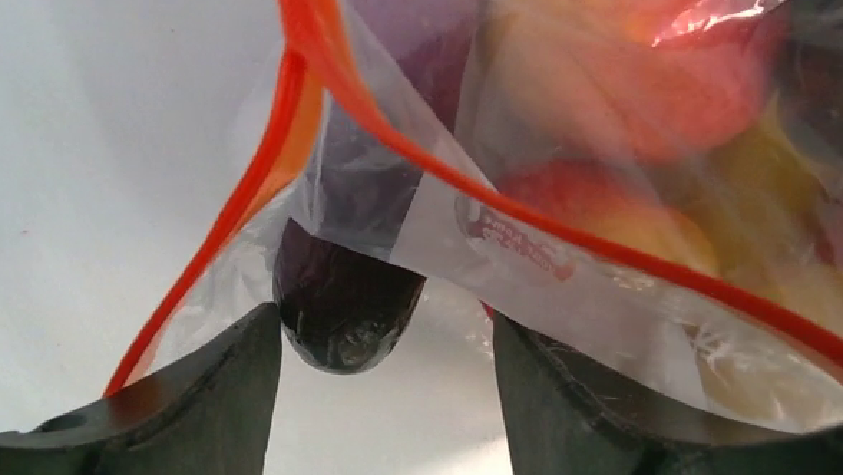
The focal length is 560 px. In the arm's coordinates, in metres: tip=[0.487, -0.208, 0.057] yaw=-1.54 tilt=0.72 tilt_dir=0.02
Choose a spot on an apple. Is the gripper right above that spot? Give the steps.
Apple: at (592, 46)
Going straight down, the gripper lands at: (385, 318)
Error right in the picture ≈ 0.063 m
Error up in the picture ≈ 0.075 m
Picture right, in the arm's axes = (cos(yaw), sin(yaw)) = (cos(-1.54), sin(-1.54)) = (0.031, -1.000)
Picture up, in the arm's axes = (-sin(yaw), cos(yaw)) = (1.000, 0.031)
Move = error right × picture right + error up × picture up = 0.063 × (0.031, -1.000) + 0.075 × (1.000, 0.031) = (0.077, -0.061) m
New position = tip + move = (0.487, -0.208) + (0.077, -0.061) = (0.564, -0.269) m
Distance to move = √(0.077² + (-0.061)²) = 0.098 m
Lined up (within 0.02 m)? 0.098 ≥ 0.02, so no
